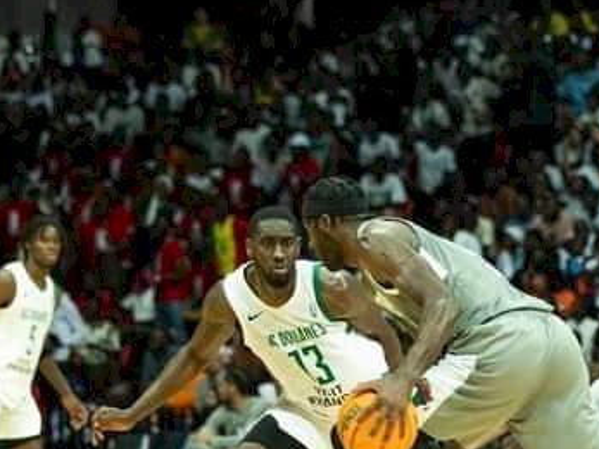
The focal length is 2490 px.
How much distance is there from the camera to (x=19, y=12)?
3456 centimetres

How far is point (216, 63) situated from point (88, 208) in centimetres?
476

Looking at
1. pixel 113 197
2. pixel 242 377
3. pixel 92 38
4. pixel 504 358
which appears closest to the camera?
pixel 504 358

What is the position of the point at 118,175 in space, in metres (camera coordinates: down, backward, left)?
(-0.55, -27.75, 2.01)

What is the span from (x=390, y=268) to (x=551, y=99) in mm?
18054

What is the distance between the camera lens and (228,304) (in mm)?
10412

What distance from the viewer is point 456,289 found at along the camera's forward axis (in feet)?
31.1

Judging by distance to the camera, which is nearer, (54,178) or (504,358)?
(504,358)

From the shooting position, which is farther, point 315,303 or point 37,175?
point 37,175

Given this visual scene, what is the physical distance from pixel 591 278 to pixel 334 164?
236 inches

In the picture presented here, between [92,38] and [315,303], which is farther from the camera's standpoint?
[92,38]

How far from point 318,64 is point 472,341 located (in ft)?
69.4

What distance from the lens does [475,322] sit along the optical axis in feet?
30.9

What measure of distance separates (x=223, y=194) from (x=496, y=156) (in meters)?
2.93

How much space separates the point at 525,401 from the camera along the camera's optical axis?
9.41 meters

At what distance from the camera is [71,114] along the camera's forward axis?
29.1 meters

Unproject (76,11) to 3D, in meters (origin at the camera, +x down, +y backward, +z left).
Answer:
(-2.97, -34.81, 3.10)

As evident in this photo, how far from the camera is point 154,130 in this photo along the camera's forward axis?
2869cm

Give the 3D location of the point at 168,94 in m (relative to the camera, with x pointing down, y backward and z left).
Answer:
(-1.54, -29.46, 1.55)

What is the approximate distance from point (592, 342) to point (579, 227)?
8.85 ft

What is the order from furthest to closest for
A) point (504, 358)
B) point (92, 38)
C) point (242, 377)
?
point (92, 38), point (242, 377), point (504, 358)

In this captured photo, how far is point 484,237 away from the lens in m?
23.3

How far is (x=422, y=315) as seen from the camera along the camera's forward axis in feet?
28.9
